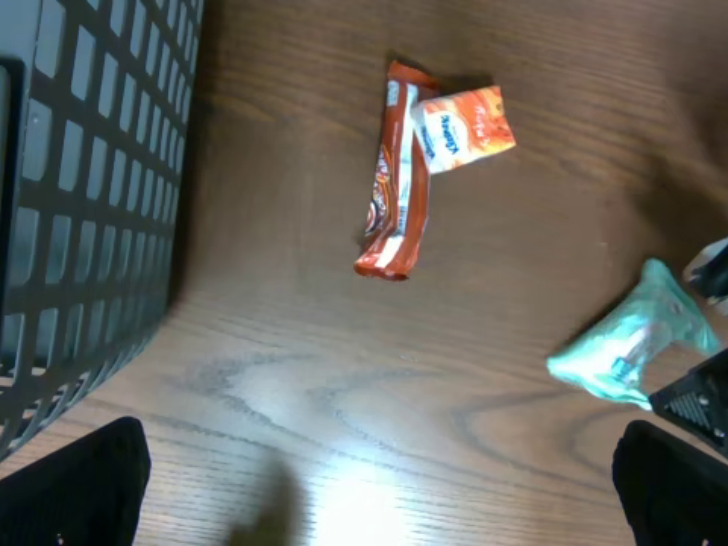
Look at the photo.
Query: How much jaw opening does the small orange packet at (463, 134) require, in mm?
Result: From the image, the width of the small orange packet at (463, 134) is estimated at 50 mm.
Query: What's the distance to the small orange packet at (463, 134) from the camera position, in mm?
Result: The small orange packet at (463, 134) appears at a camera distance of 364 mm.
